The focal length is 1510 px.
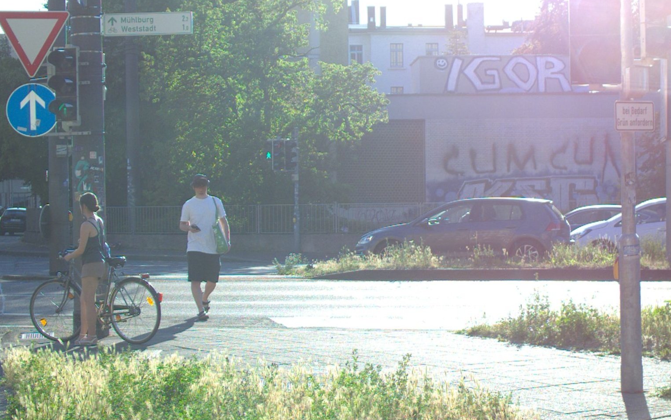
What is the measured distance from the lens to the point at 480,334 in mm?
16777

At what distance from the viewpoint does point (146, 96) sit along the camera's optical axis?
47.9 m

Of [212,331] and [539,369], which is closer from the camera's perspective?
[539,369]

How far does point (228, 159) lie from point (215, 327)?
91.0 feet

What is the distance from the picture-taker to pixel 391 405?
9.00 m

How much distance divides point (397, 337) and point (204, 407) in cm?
860

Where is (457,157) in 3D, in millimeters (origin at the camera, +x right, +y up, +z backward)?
(4235, 1794, -52315)

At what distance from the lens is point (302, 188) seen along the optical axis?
43.3 m

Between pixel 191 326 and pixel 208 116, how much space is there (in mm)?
25841

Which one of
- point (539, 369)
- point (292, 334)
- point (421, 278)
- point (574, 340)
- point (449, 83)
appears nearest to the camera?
point (539, 369)

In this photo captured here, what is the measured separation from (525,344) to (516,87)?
128ft

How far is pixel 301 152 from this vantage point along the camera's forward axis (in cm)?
4159

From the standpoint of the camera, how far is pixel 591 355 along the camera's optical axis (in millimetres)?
14443

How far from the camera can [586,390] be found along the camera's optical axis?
1186 centimetres

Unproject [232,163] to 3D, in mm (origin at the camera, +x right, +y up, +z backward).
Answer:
(-3083, 1383, -45498)

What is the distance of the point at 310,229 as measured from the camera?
4269cm

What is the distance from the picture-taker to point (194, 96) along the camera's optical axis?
46762 mm

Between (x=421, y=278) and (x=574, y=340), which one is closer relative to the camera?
(x=574, y=340)

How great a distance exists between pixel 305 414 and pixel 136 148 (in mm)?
40688

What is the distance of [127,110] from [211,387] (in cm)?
4154

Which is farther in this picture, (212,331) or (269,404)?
(212,331)

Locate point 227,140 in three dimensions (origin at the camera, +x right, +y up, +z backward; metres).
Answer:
(-3.20, 2.04, -44.98)

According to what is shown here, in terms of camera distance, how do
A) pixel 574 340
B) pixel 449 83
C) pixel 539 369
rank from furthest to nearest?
pixel 449 83 → pixel 574 340 → pixel 539 369
